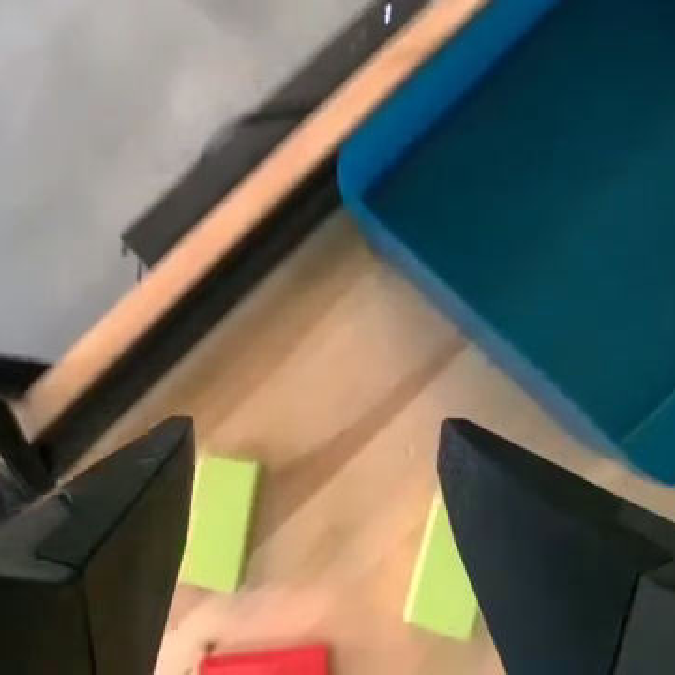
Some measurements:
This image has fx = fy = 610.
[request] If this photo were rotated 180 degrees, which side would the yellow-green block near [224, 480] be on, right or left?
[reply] Right.
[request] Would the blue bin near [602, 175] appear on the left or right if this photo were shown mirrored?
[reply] Left.
